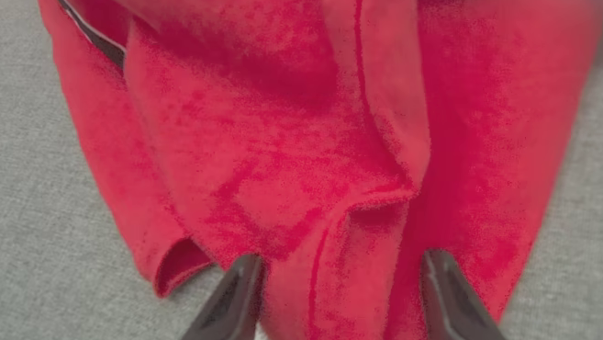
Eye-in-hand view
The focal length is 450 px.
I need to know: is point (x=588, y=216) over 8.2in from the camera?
nope
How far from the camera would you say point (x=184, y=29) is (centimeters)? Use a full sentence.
Seen from the camera, point (x=184, y=29) lies at a depth of 11.7cm.
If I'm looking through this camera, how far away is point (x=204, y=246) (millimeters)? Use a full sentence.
Measured from the camera, point (x=204, y=246) is 113mm away.
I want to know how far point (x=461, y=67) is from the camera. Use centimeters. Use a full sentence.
The z-distance from the camera to point (x=461, y=67) is 11.9cm.
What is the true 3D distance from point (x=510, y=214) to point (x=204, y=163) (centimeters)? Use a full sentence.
Taking depth into account, point (x=510, y=214) and point (x=204, y=163) are 7.4cm apart.
